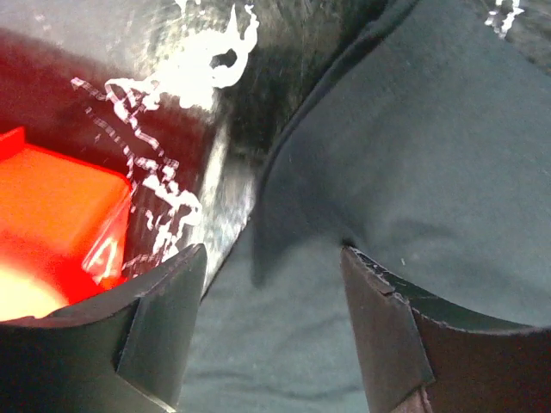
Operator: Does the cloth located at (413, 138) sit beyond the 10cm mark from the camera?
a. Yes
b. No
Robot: a
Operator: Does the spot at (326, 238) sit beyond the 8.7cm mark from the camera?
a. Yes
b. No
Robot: a
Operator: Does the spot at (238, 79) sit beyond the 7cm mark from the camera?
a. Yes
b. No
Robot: a
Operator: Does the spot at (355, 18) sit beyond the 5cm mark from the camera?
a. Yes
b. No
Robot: a
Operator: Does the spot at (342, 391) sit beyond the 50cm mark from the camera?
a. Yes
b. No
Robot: b
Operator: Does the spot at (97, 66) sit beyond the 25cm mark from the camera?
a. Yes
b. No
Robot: b
